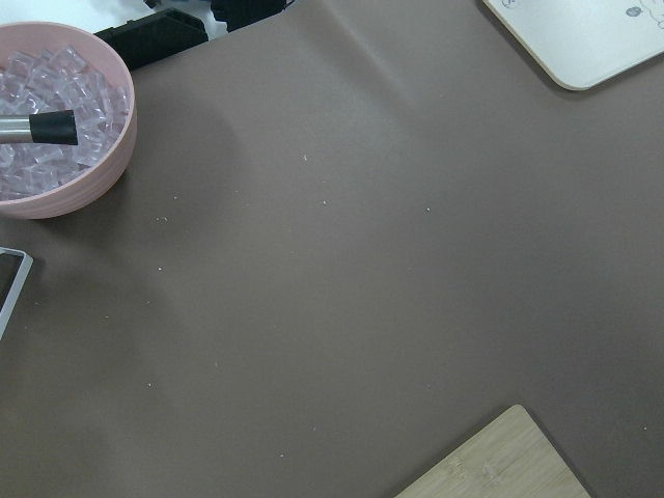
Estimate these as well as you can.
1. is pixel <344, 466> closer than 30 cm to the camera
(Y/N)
N
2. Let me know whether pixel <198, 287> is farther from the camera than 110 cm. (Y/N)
N
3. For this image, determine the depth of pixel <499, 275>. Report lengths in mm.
About 503 mm from the camera.
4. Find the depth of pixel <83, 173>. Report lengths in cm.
Roughly 40.5 cm.
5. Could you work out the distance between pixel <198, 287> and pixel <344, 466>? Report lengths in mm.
~212 mm
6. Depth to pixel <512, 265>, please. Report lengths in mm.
It's roughly 509 mm from the lens.
